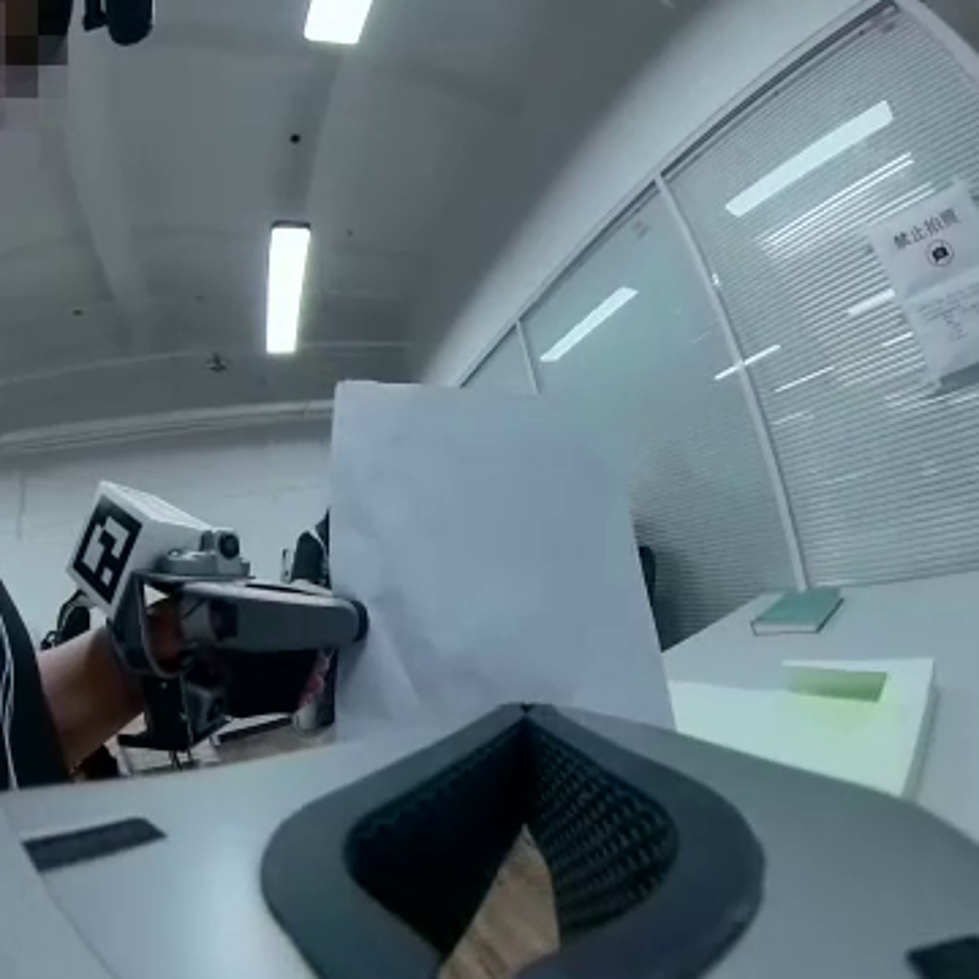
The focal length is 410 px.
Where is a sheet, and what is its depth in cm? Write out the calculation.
Pixel: (474, 545)
Edges: (330, 561), (634, 550)
Span in the image = √((634 - 330)² + (561 - 550)²) = 304 px
Real span ≈ 19.2 cm
Distance from the camera = focal length · real span / span in the image = 410 · 19.2 / 304 = 25.9 cm
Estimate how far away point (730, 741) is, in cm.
53.8
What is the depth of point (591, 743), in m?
0.09
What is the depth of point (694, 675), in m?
0.84
